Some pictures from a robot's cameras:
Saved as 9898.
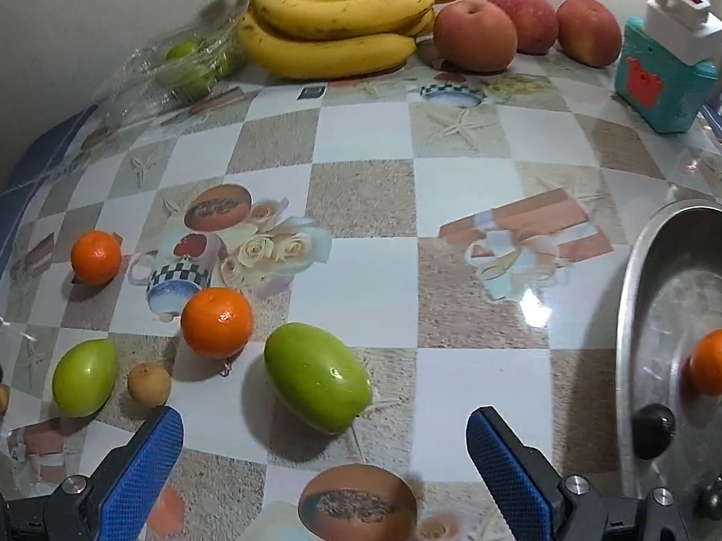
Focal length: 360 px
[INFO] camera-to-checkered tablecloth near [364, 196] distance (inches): 8.0
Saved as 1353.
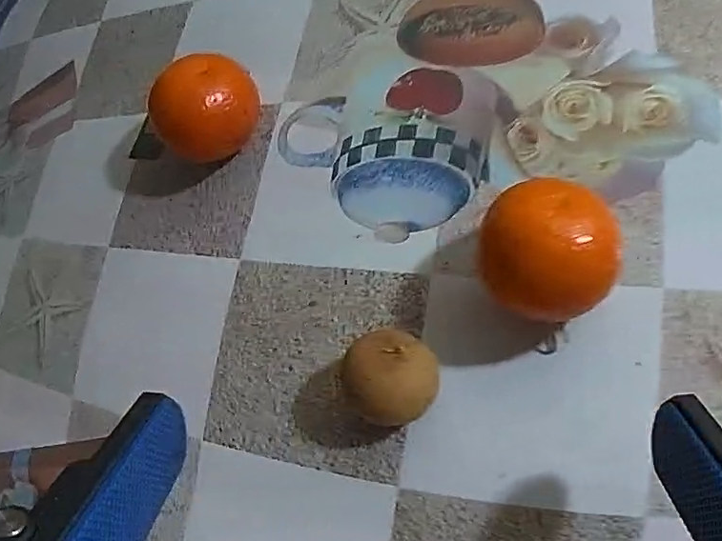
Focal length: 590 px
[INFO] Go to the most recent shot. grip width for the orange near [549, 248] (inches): 1.4
